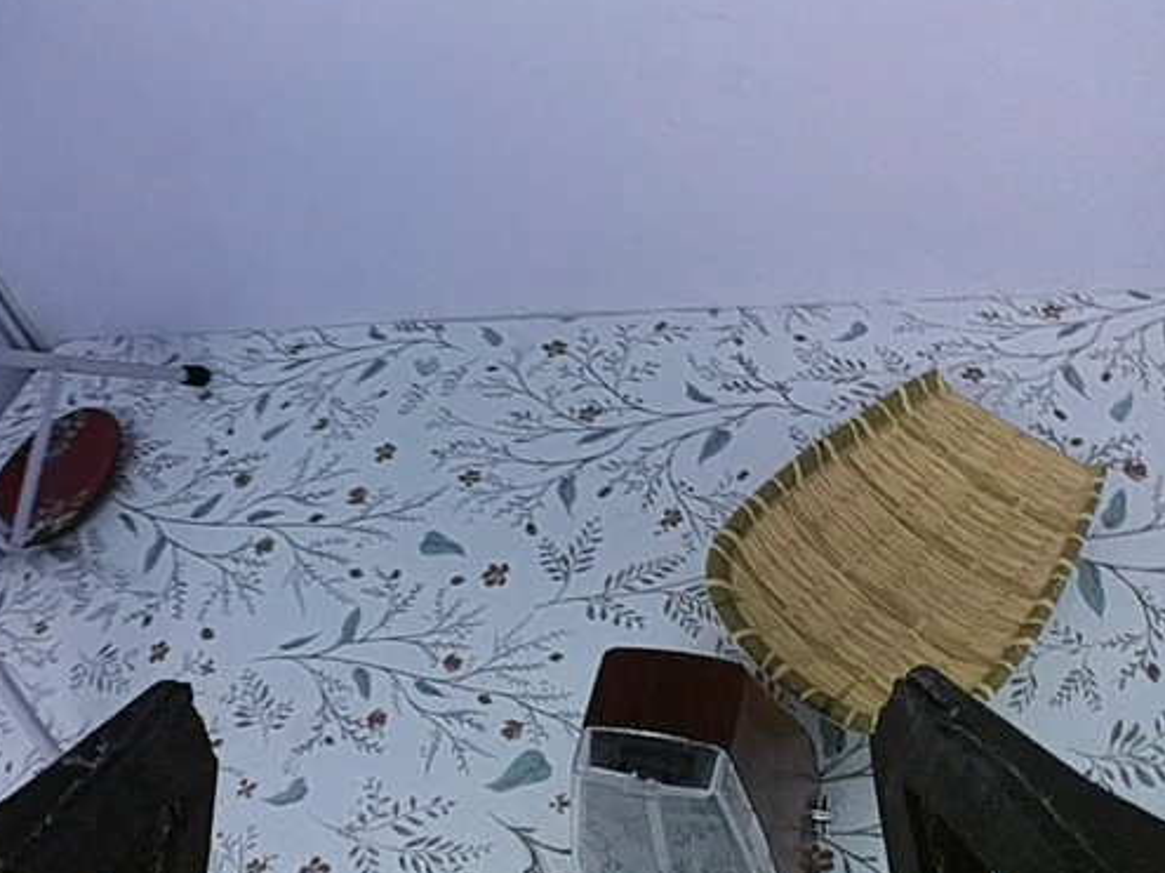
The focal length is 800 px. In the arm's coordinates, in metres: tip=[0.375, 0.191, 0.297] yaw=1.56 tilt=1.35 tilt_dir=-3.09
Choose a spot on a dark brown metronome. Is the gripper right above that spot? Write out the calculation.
Dark brown metronome: pixel (683, 796)
Spot straight below the gripper: below the image
Gap right in the image ≈ 0.010 m
Gap up in the image ≈ 0.020 m
Image right, in the arm's axes = (cos(yaw), sin(yaw)) = (cos(1.56), sin(1.56)) = (0.011, 1.000)
Image up, in the arm's axes = (-sin(yaw), cos(yaw)) = (-1.000, 0.011)
Move = gap right * image right + gap up * image up = 0.010 * (0.011, 1.000) + 0.020 * (-1.000, 0.011) = (-0.020, 0.010) m
Goal = tip + move = (0.375, 0.191) + (-0.020, 0.010) = (0.355, 0.201) m
Distance to move = sqrt((-0.020)^2 + 0.010^2) = 0.022 m
Lined up (within 0.02 m)? 0.022 >= 0.02, so no
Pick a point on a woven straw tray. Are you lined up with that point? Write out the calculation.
Woven straw tray: pixel (919, 549)
Spot straight below the gripper: below the image
Gap right in the image ≈ 0.139 m
Gap up in the image ≈ 0.184 m
Image right, in the arm's axes = (cos(yaw), sin(yaw)) = (cos(1.56), sin(1.56)) = (0.011, 1.000)
Image up, in the arm's axes = (-sin(yaw), cos(yaw)) = (-1.000, 0.011)
Move = gap right * image right + gap up * image up = 0.139 * (0.011, 1.000) + 0.184 * (-1.000, 0.011) = (-0.182, 0.141) m
Goal = tip + move = (0.375, 0.191) + (-0.182, 0.141) = (0.193, 0.332) m
Distance to move = sqrt((-0.182)^2 + 0.141^2) = 0.230 m
Lined up (within 0.02 m)? 0.230 >= 0.02, so no
